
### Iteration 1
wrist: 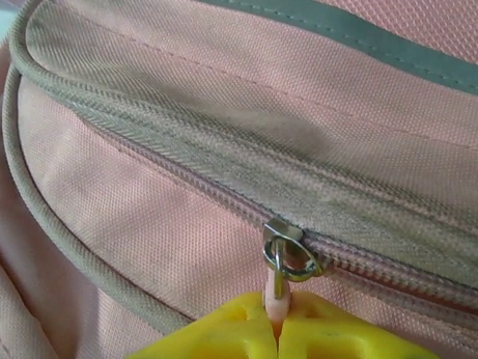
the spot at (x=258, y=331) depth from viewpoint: 7.4 centimeters
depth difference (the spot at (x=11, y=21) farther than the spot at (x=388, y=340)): 17.3 centimeters
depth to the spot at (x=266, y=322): 7.7 centimeters
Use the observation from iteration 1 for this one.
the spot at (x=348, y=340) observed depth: 7.0 centimeters

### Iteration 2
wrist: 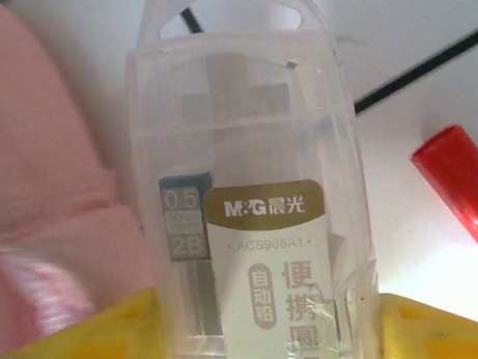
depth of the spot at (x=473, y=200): 10.4 centimeters
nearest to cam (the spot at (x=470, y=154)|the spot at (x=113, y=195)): the spot at (x=470, y=154)

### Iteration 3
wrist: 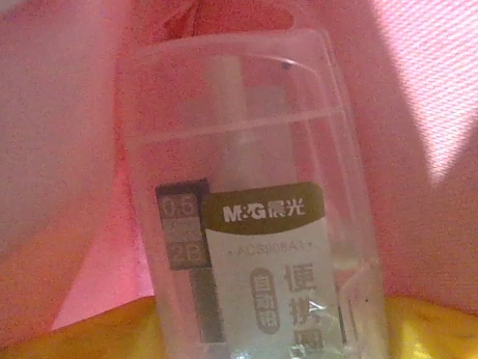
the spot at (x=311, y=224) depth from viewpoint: 8.1 centimeters
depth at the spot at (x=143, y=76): 8.9 centimeters

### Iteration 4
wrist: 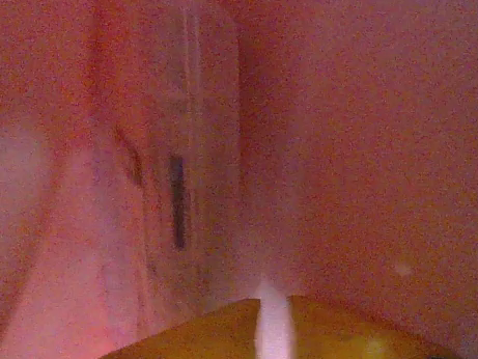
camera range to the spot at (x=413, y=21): 6.0 centimeters

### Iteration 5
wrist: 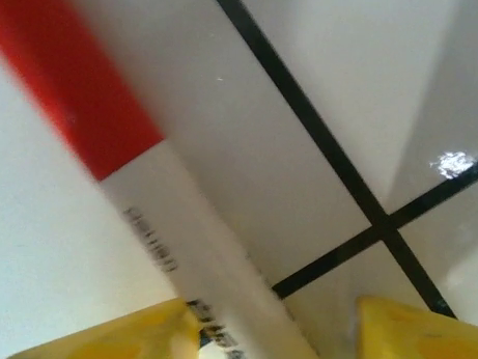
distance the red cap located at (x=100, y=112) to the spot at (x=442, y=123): 6.5 centimeters
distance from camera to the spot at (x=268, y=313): 8.7 centimeters
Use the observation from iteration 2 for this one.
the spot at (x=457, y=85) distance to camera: 11.4 centimeters
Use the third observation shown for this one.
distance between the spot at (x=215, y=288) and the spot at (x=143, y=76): 4.7 centimeters
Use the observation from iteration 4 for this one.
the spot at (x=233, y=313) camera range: 8.2 centimeters
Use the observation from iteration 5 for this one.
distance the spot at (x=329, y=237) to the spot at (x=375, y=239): 1.0 centimeters
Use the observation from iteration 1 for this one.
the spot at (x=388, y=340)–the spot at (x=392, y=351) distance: 0.3 centimeters
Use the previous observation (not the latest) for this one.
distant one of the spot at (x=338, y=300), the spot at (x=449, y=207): the spot at (x=338, y=300)
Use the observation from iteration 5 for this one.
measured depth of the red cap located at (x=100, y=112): 7.6 centimeters
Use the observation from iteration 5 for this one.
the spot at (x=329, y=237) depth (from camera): 8.6 centimeters
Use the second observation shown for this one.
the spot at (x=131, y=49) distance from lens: 13.9 centimeters
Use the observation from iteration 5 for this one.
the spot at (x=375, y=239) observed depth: 8.5 centimeters
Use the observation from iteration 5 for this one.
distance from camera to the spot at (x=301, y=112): 8.0 centimeters
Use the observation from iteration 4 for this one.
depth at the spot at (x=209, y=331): 7.5 centimeters
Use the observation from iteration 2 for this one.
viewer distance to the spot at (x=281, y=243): 7.7 centimeters
